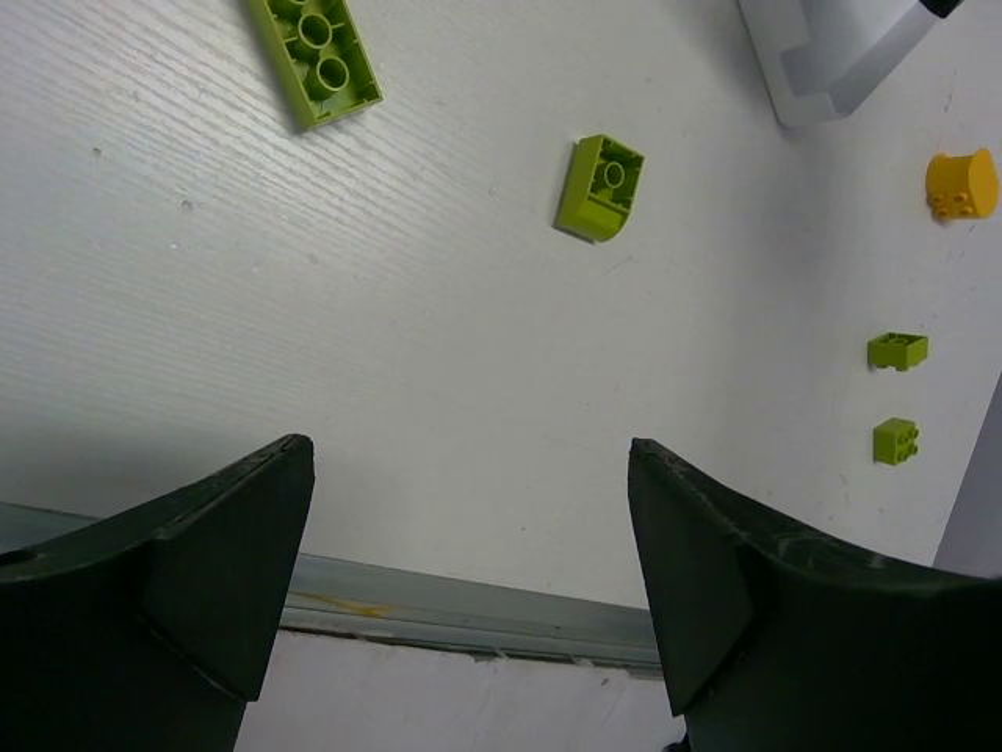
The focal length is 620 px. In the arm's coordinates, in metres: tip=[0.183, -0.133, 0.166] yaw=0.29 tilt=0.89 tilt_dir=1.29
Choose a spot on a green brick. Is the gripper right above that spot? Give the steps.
Green brick: at (310, 35)
Spot straight below the gripper: (291, 369)
Gap right in the image ≈ 0.011 m
Gap up in the image ≈ 0.139 m
Image right, in the arm's axes = (cos(yaw), sin(yaw)) = (cos(0.29), sin(0.29)) = (0.958, 0.286)
Image up, in the arm's axes = (-sin(yaw), cos(yaw)) = (-0.286, 0.958)
Move = gap right × image right + gap up × image up = 0.011 × (0.958, 0.286) + 0.139 × (-0.286, 0.958) = (-0.029, 0.136) m
Goal = tip + move = (0.183, -0.133) + (-0.029, 0.136) = (0.154, 0.003) m
Distance to move = √((-0.029)² + 0.136²) = 0.139 m
Lined up (within 0.02 m)? 0.139 ≥ 0.02, so no
